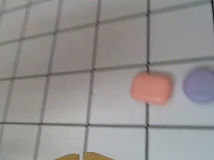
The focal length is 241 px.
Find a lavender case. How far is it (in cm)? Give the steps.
Pixel: (202, 84)
Edges: (202, 66), (202, 103)
Apparent span = 103 - 66 = 37 px
Physical span ≈ 5.0 cm
Depth = focal length · physical span / apparent span = 241 · 5.0 / 37 = 32.6 cm
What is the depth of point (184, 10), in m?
0.392
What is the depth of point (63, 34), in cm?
51.0
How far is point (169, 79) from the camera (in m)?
0.351
